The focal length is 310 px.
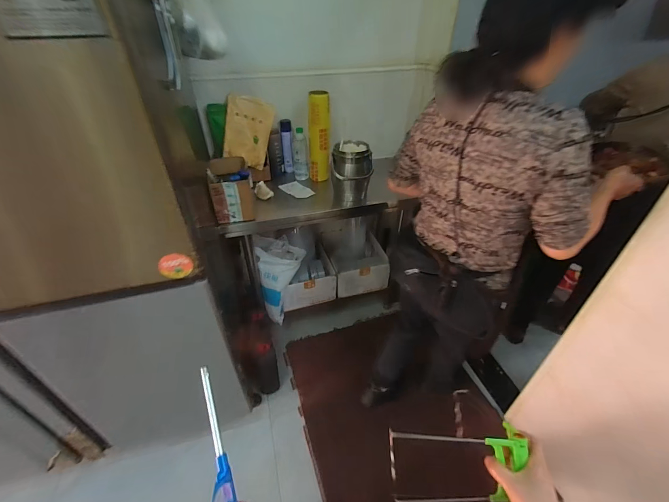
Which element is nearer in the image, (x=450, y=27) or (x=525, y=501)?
(x=525, y=501)

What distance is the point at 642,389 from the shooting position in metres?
0.80

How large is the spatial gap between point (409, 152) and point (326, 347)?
107.1 cm

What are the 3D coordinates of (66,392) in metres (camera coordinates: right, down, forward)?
(-0.864, 0.458, 0.999)

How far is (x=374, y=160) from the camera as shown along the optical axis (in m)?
1.44

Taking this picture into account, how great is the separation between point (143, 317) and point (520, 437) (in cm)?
118.5

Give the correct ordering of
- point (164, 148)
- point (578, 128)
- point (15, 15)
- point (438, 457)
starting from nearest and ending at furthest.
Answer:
point (15, 15) → point (578, 128) → point (164, 148) → point (438, 457)

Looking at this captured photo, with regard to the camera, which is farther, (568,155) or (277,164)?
(277,164)

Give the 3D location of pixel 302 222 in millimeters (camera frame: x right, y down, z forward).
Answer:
(-165, -148, 1573)

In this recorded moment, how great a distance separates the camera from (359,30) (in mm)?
1397

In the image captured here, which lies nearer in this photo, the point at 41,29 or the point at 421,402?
the point at 41,29

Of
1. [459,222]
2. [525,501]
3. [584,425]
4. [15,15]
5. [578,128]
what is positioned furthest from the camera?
[584,425]

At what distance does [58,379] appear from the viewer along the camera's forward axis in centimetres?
95.8

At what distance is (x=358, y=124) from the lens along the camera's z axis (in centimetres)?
148.8

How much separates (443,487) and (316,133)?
1.45 m

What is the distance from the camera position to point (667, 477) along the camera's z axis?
769 millimetres

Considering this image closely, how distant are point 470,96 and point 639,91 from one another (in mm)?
906

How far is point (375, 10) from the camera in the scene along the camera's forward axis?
1.35 m

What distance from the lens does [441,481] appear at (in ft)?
3.83

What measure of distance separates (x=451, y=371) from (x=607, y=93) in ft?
4.00

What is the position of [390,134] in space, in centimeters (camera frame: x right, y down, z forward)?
(25.4, -53.1, 140.7)

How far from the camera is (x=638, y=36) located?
166.3 cm

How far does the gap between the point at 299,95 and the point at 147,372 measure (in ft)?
4.32
